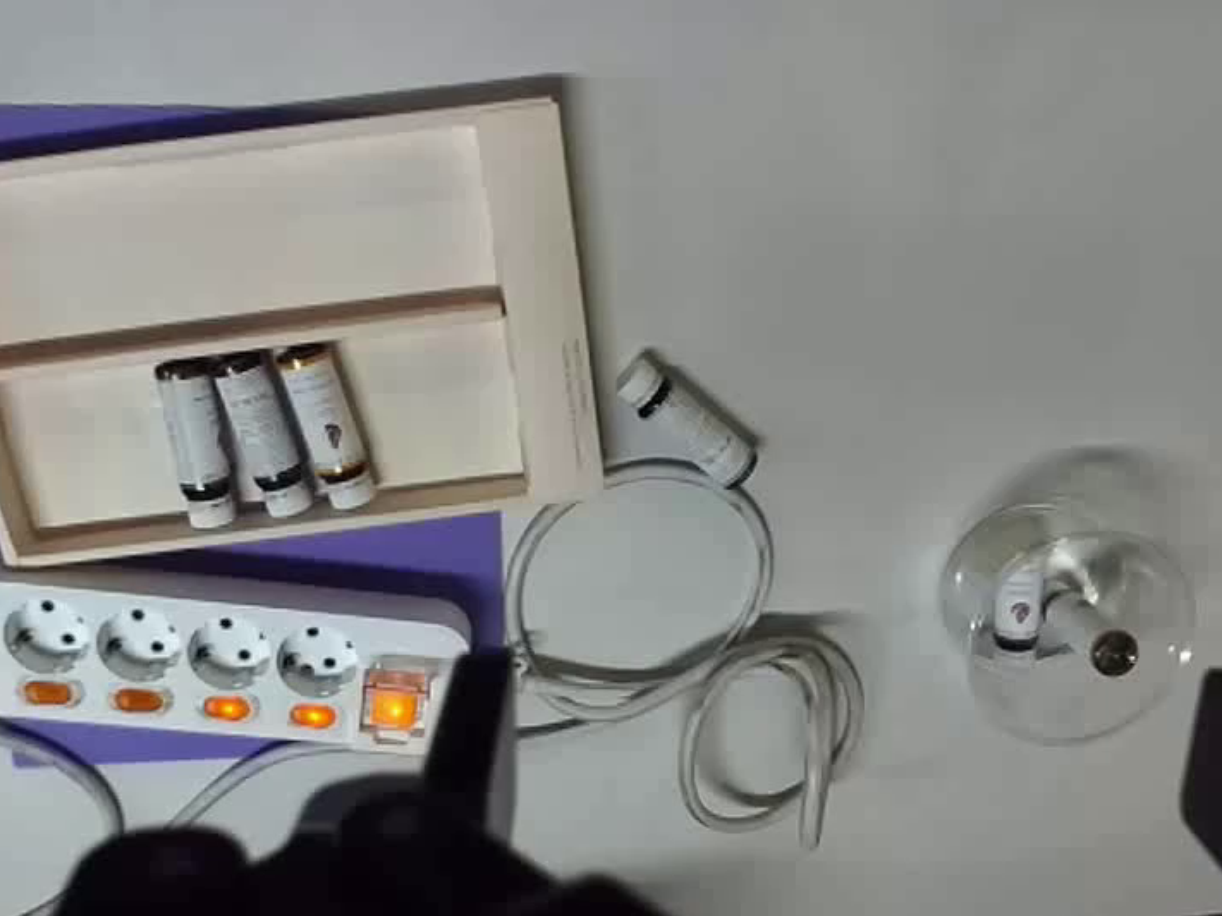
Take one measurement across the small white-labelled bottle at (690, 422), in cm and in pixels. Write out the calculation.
Actual span: about 8.1 cm
Edge pixels: (628, 368), (748, 473)
Span in the image = sqrt((748 - 628)^2 + (473 - 368)^2) = 159 px
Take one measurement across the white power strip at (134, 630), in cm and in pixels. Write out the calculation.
Actual span: about 8.0 cm
Edge pixels: (127, 726), (140, 570)
Span in the image = sqrt((140 - 127)^2 + (726 - 570)^2) = 157 px
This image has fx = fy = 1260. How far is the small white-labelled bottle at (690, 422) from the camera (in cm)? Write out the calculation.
Distance from the camera = focal length * actual span / span in the image = 1260 * 8.1 / 159 = 64.2 cm
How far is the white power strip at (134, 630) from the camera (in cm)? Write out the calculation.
Distance from the camera = focal length * actual span / span in the image = 1260 * 8.0 / 157 = 64.2 cm
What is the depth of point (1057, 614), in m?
0.669
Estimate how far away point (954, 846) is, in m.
0.758
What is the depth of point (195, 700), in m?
0.622
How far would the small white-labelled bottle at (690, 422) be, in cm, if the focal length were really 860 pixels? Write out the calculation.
Distance from the camera = focal length * actual span / span in the image = 860 * 8.1 / 159 = 43.8 cm
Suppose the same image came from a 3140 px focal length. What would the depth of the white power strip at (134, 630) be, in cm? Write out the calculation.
Distance from the camera = focal length * actual span / span in the image = 3140 * 8.0 / 157 = 160.0 cm
